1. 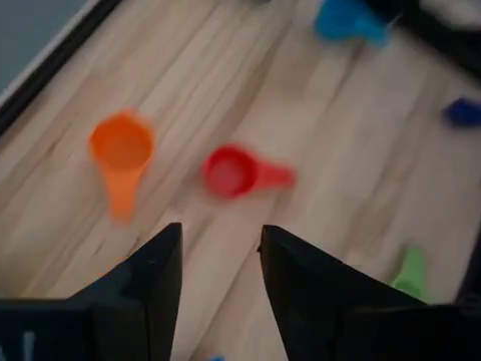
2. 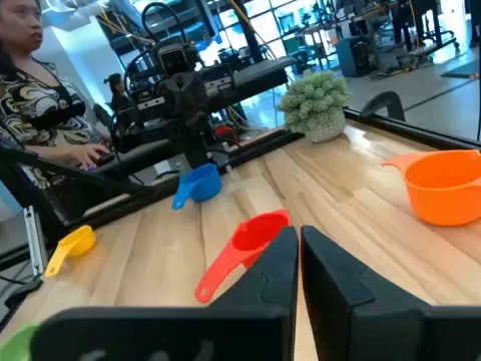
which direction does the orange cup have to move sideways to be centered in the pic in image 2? Left
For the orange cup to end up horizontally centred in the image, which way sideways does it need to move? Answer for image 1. Right
